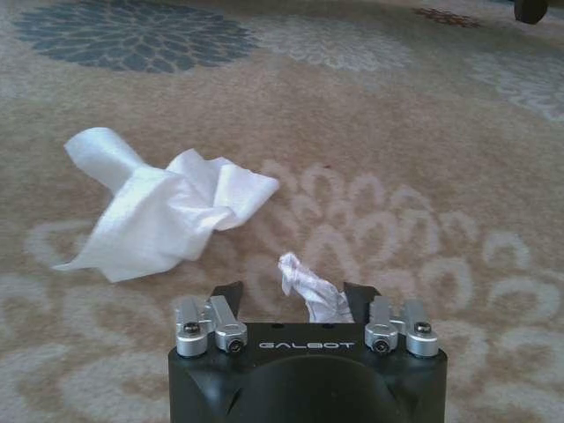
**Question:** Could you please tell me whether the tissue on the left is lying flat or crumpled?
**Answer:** It is crumpled.

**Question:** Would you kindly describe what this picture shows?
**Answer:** A black and silver robotic gripper is above a beige patterned carpet with a crumpled white tissue and a smaller twisted white piece on it.

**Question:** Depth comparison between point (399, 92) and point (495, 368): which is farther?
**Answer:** Point (399, 92) sits farther back.

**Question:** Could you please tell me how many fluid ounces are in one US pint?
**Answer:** There are 16 US fluid ounces in one US pint.

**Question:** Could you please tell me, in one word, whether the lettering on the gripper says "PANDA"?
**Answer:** No, GALBOT.

